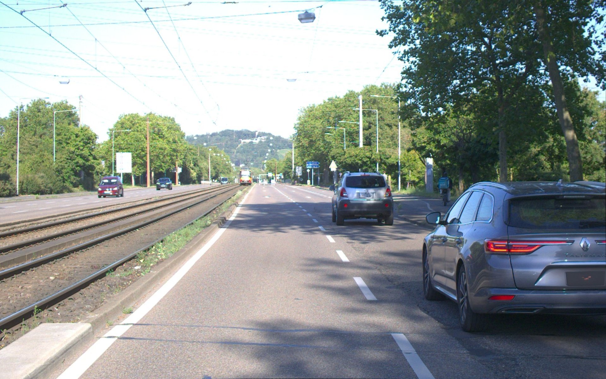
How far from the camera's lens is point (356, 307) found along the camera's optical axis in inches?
512

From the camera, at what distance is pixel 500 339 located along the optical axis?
943 centimetres

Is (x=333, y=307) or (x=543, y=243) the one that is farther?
(x=333, y=307)

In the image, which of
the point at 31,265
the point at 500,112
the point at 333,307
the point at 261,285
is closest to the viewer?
the point at 333,307

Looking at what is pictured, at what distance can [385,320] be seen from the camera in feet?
38.6

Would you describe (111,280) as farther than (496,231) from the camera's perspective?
Yes

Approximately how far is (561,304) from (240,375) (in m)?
2.67

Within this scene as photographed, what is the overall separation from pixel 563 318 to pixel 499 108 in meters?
34.7

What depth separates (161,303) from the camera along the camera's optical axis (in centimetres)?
1332

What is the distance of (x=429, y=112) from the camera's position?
138 feet

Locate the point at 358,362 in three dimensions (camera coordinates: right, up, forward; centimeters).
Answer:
(48, -146, 898)

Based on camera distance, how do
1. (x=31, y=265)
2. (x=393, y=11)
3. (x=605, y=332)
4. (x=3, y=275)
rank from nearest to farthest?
1. (x=605, y=332)
2. (x=3, y=275)
3. (x=31, y=265)
4. (x=393, y=11)

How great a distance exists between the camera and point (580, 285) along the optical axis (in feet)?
28.5

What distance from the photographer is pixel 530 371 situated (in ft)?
28.4

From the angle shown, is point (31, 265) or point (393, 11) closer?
point (31, 265)

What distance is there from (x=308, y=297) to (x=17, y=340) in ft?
15.0

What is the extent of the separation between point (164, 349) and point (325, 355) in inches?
55.1

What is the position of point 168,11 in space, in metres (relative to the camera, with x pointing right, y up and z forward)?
(-3.23, 4.23, 26.42)

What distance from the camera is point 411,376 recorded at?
843cm

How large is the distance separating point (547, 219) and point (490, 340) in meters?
1.24

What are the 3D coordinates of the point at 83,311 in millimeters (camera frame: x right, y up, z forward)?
(-2693, -1543, 13402)

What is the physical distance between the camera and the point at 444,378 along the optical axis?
833 centimetres

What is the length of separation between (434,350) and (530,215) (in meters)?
1.49
